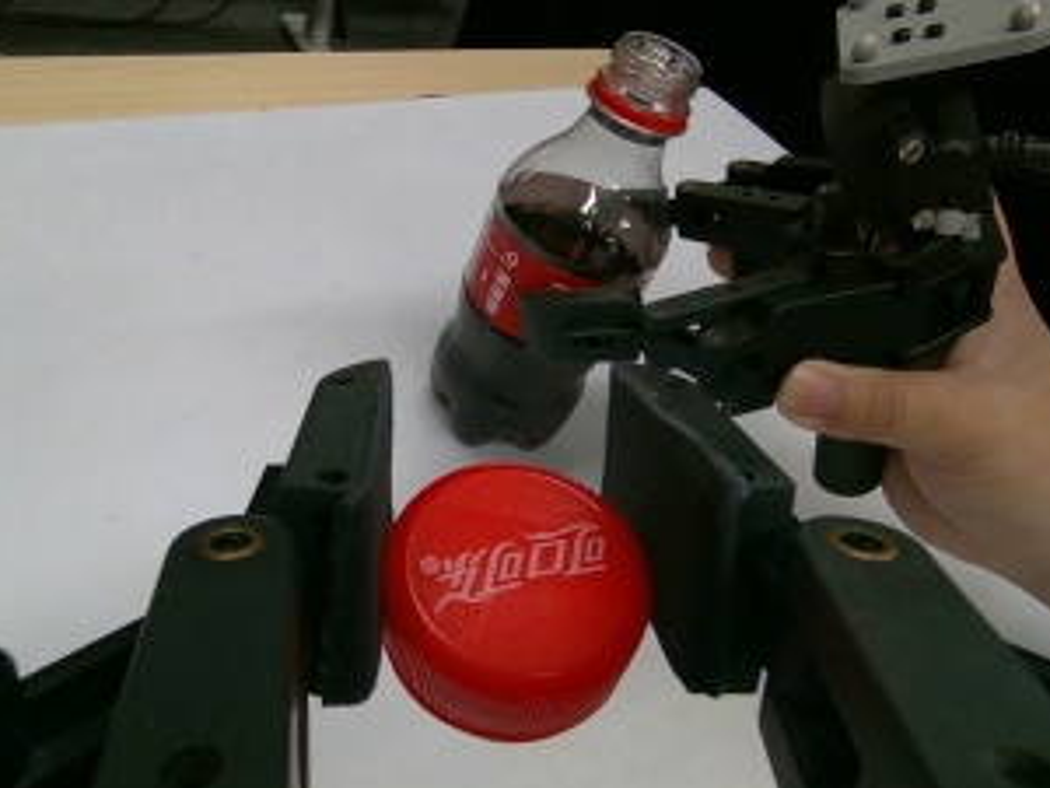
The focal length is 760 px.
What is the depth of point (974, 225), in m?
0.206
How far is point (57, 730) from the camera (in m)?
0.067
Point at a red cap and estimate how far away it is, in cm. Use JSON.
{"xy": [516, 579], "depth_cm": 8.7}
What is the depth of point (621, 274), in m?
0.249
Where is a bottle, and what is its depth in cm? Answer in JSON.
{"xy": [575, 236], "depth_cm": 24.4}
